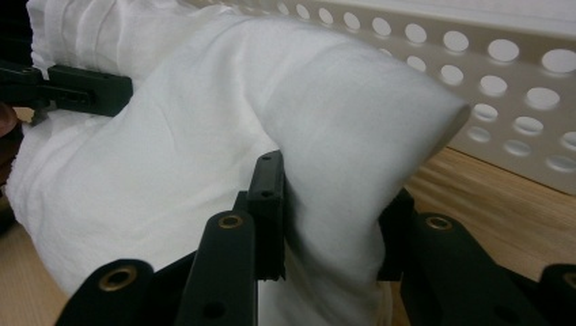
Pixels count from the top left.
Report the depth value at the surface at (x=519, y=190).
13.4 centimetres.
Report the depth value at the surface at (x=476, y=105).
12.2 centimetres.
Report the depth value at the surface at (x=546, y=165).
12.2 centimetres.
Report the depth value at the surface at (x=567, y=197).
12.6 centimetres.
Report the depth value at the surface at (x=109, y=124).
15.8 centimetres.
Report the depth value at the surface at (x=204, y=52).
12.9 centimetres.
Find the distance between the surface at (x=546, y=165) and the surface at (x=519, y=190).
1.7 centimetres.
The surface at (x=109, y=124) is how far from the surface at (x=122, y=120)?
1.3 centimetres.
